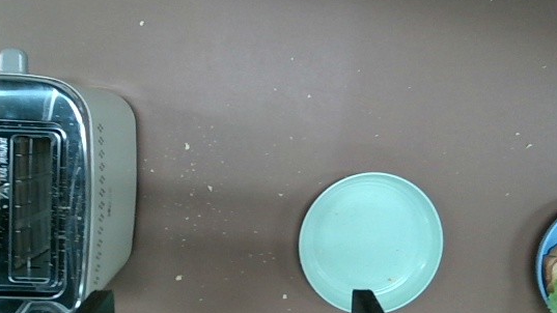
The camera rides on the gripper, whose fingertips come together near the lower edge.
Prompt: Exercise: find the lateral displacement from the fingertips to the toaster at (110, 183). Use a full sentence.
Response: The horizontal offset in the image from the tool tip to the toaster at (110, 183) is 0.150 m left.

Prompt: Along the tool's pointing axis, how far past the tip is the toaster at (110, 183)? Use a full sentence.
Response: The axial distance from the jaws to the toaster at (110, 183) is 0.266 m.

